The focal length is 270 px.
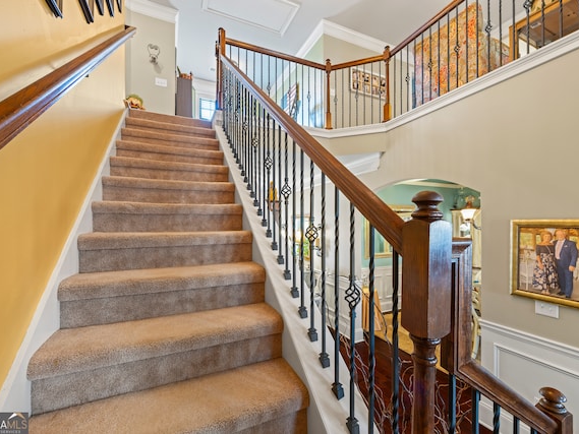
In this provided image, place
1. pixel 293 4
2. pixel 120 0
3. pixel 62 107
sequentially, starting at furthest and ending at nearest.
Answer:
pixel 293 4 > pixel 120 0 > pixel 62 107

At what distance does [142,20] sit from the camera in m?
4.47

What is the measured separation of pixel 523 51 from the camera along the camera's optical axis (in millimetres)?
4371

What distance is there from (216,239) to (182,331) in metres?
0.60

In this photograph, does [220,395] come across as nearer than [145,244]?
Yes

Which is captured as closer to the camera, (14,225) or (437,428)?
(14,225)

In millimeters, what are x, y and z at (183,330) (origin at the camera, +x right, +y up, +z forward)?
(-436, -469, 1125)

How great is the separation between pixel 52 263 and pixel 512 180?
2.99 m

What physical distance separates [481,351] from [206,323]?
8.42ft

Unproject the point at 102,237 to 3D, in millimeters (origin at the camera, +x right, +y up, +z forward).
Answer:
(-962, -105, 1403)

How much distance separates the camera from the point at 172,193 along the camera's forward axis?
78.7 inches

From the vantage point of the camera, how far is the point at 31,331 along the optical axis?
3.14ft

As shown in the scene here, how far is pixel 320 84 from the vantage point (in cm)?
506

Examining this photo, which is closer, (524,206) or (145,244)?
(145,244)

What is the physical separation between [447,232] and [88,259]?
5.27 feet

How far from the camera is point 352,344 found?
957 millimetres

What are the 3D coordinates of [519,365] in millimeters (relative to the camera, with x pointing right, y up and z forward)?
(1828, -1182, 2179)

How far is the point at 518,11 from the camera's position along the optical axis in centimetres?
433

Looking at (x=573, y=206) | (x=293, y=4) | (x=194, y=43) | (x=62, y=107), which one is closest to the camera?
(x=62, y=107)

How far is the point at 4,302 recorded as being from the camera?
0.85 metres

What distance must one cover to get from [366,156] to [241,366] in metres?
3.26

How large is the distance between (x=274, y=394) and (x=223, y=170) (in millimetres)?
1805

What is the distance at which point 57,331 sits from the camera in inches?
44.1
